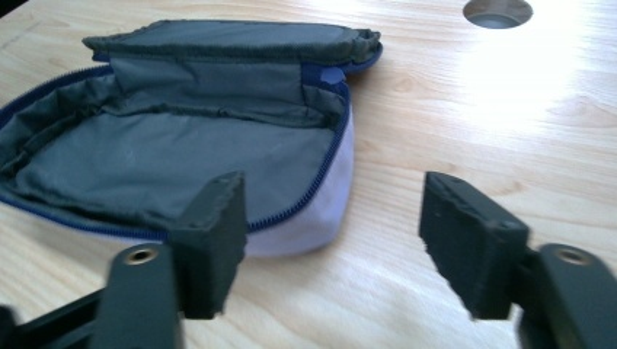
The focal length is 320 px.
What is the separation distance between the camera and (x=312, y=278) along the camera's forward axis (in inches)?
6.15

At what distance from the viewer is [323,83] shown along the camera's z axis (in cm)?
18.0

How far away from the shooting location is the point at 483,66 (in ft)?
0.720

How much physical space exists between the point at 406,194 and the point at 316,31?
129 mm

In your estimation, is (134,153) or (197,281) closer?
(197,281)

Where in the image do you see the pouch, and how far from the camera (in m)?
(181,159), 0.205 m

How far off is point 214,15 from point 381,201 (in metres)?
0.266

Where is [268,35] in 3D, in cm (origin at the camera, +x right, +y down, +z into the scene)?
(-2.6, -9.3, 21.3)

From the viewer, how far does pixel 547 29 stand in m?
0.230

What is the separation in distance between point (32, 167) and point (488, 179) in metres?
0.279

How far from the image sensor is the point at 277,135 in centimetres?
20.0

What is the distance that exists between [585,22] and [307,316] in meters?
0.279

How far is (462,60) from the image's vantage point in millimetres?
226

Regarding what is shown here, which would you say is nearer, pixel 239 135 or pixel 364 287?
pixel 364 287

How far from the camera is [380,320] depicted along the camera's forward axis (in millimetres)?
141

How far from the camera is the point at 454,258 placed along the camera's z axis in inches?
3.24

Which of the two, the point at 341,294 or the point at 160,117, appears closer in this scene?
the point at 341,294

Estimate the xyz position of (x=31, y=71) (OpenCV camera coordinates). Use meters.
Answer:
(-0.276, -0.102, 0.314)
